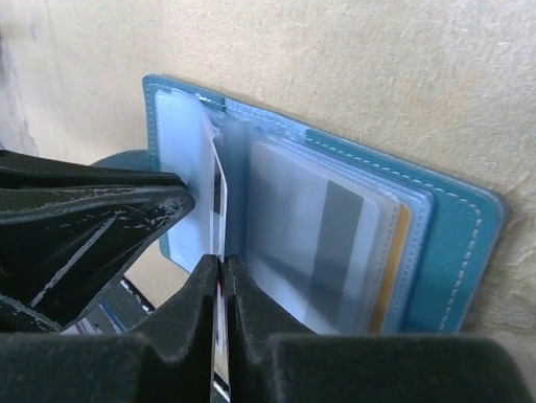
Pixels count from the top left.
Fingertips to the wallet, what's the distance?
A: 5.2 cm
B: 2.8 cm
A
